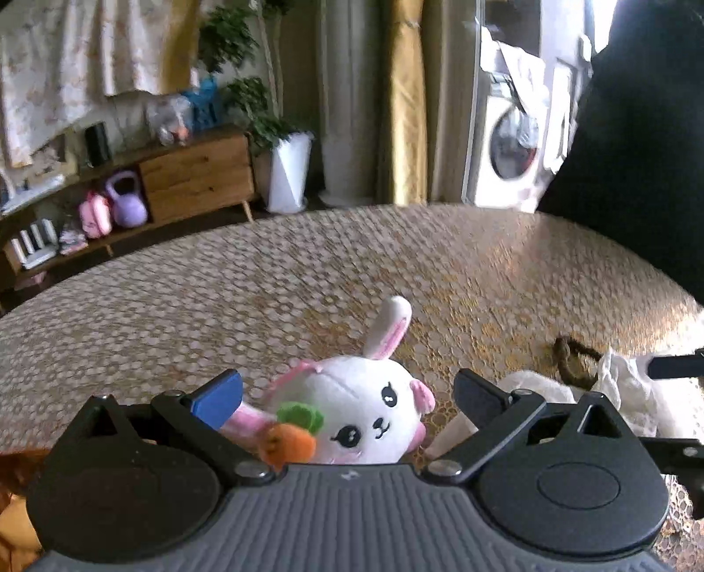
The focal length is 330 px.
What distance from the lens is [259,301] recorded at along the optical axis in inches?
13.94

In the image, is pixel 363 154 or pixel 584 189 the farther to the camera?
pixel 363 154

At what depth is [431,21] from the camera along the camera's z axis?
1.06 m

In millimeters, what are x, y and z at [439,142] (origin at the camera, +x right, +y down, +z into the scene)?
(428, -711, 1405)

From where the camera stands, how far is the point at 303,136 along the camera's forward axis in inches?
56.88

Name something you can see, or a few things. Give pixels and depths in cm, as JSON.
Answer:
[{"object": "patterned table", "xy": [308, 282], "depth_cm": 38.1}, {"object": "felt carrot", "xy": [288, 442], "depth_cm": 14.0}, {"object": "plush rabbit", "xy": [365, 414], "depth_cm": 15.8}]

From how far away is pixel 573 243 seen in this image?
46.5 cm

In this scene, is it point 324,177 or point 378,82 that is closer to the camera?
point 378,82

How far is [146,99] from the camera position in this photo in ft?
3.95

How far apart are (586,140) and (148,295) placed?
2.939 ft

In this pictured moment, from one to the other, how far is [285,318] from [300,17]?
5.295 ft

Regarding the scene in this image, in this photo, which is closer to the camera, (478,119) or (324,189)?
(478,119)

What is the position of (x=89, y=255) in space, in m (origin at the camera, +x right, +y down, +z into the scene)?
(-1.354, -0.197, 1.323)

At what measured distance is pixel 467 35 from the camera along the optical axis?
1029mm

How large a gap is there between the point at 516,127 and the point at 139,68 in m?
1.96

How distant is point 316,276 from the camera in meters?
0.39

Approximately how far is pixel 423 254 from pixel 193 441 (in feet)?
1.30

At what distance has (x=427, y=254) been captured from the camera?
0.43 meters
